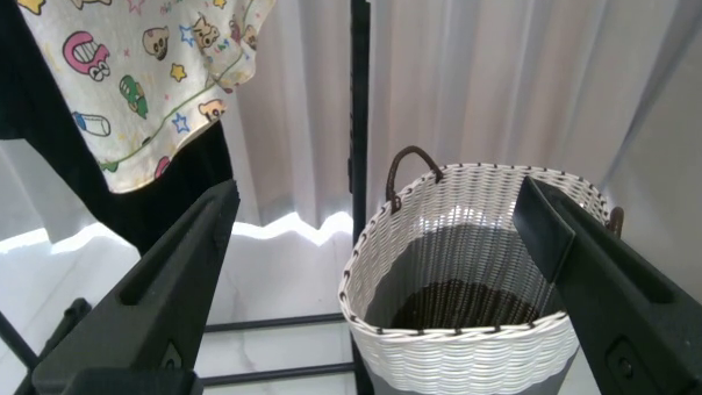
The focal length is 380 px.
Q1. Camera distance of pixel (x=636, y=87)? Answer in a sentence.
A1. From the lens, pixel (x=636, y=87) is about 114.7cm away.

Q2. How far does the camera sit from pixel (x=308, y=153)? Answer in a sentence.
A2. The estimated depth of pixel (x=308, y=153) from the camera is 113.2cm.

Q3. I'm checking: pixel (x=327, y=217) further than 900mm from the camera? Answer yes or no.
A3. yes

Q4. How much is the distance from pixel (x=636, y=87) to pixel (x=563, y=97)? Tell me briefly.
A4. Straight-line distance, pixel (x=636, y=87) to pixel (x=563, y=97): 21.9cm.

